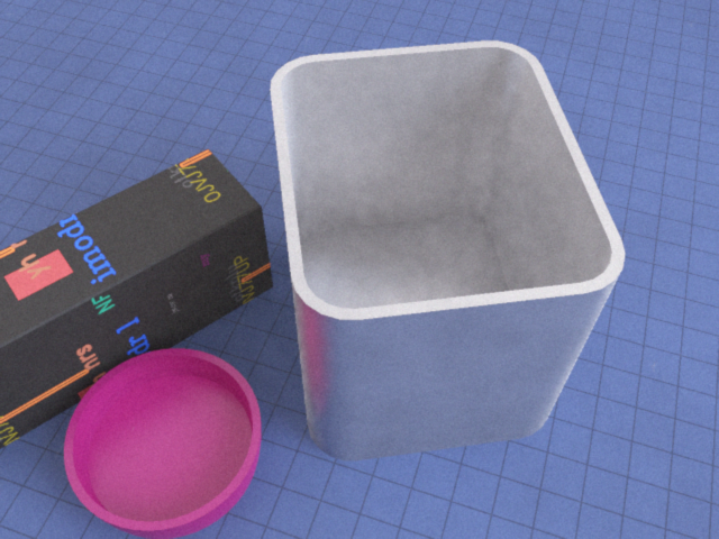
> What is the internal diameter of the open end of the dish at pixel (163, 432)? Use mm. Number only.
70
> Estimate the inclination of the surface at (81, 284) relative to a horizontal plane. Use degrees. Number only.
0
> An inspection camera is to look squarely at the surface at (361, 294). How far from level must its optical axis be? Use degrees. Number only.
90
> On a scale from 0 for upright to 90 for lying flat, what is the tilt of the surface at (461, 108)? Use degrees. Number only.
0
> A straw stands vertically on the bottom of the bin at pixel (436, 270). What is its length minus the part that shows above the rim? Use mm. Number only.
104
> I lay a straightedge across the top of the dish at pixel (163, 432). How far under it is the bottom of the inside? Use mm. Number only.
15
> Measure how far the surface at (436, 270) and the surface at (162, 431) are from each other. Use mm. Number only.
147
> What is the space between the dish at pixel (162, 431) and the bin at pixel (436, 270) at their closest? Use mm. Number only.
19
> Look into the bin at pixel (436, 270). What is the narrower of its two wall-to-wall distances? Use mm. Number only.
99
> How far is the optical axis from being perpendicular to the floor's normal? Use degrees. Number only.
53
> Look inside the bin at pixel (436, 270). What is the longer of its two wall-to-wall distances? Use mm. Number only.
118
